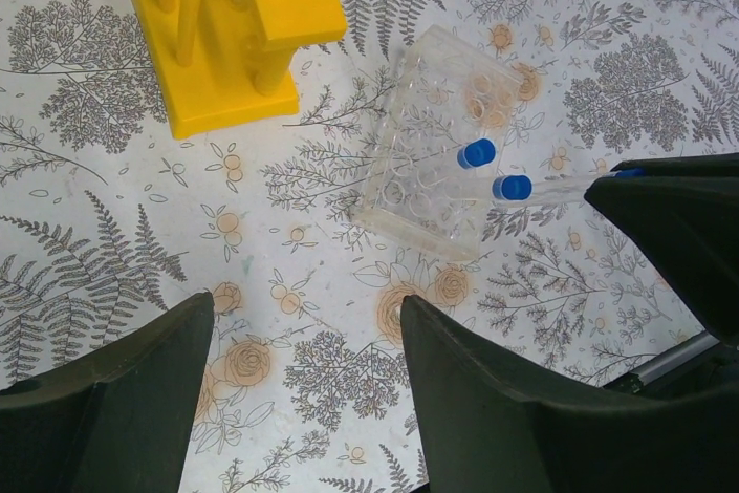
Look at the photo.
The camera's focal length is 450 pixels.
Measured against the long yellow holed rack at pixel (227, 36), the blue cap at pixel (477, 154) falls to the right in the image.
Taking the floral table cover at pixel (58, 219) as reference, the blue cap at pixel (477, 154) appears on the right side in the photo.
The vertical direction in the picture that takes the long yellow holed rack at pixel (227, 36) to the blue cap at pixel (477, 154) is down.
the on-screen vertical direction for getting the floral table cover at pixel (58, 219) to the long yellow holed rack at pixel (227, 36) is up
